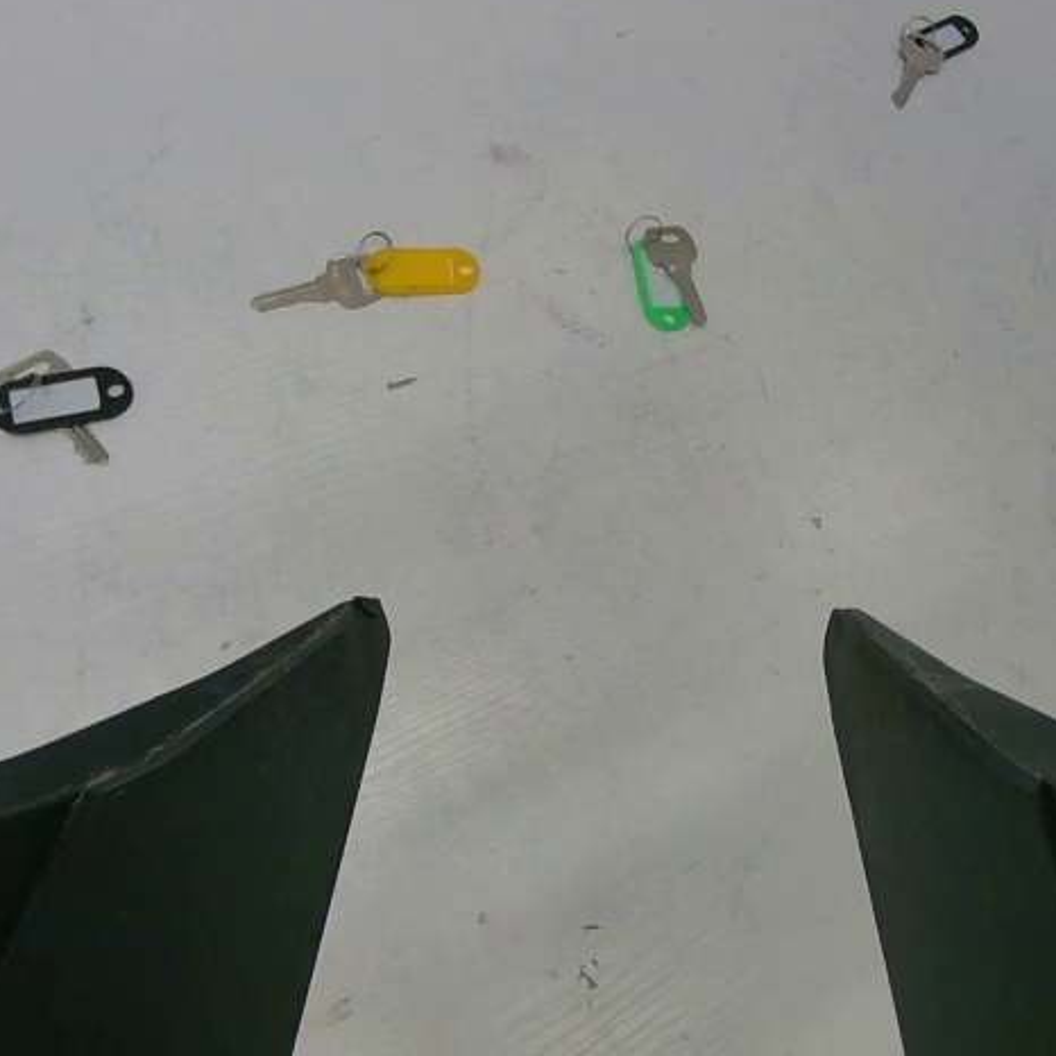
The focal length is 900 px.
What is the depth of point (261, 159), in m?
0.389
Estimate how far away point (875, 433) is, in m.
0.406
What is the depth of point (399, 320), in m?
0.377
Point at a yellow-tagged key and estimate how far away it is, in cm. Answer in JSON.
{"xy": [399, 273], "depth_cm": 38.4}
